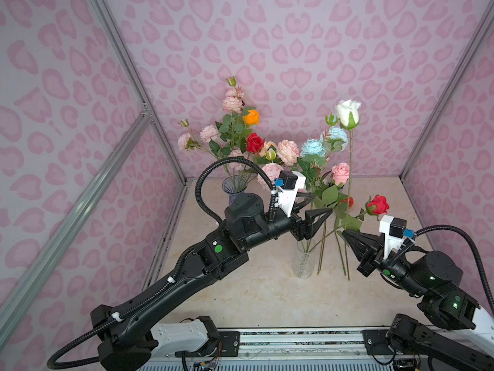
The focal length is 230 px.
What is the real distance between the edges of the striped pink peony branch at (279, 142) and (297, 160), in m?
0.07
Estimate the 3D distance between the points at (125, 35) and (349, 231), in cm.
95.4
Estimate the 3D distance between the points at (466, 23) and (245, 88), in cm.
77.9
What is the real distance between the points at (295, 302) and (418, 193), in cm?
82.3
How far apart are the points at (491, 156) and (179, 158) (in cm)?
128.0
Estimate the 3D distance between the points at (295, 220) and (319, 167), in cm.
26.2
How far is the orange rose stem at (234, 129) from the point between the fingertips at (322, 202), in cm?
49.0
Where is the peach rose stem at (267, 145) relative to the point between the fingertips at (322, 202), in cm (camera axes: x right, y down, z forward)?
-14.2, -17.2, 16.6
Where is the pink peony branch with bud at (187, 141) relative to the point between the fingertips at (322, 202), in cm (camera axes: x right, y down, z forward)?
-44.4, -21.9, 30.7
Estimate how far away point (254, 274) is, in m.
0.90
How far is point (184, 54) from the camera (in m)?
0.83
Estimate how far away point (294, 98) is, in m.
0.95
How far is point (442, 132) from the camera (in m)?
0.98
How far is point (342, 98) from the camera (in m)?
0.95
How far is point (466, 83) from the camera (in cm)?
85.0
